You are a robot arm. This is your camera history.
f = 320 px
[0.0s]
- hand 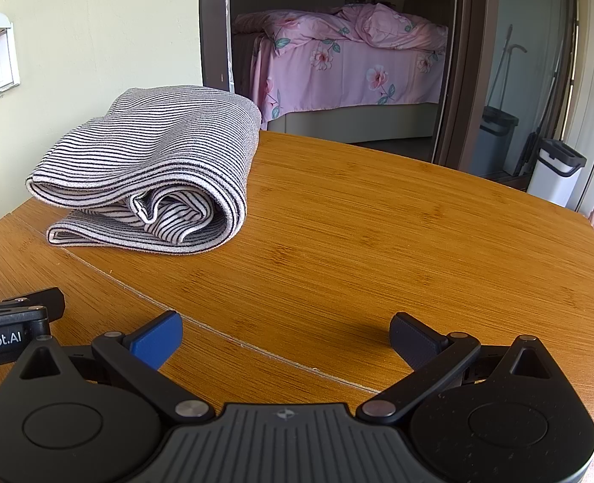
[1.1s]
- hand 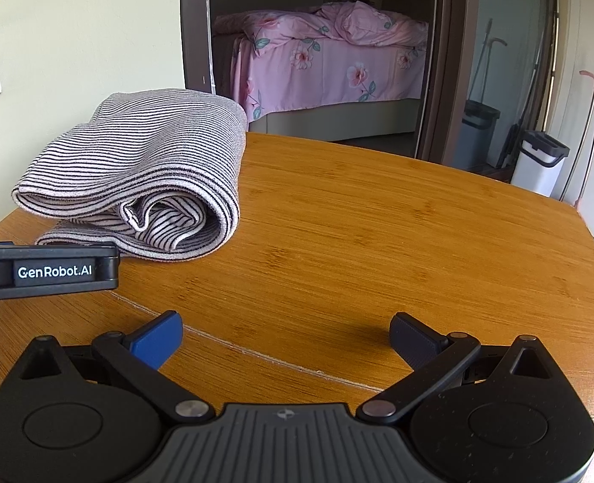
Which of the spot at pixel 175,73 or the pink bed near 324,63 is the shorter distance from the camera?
the spot at pixel 175,73

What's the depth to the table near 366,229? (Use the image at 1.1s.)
approximately 22cm

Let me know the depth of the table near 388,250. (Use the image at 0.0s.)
approximately 20cm

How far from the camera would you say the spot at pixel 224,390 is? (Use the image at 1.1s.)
approximately 12cm

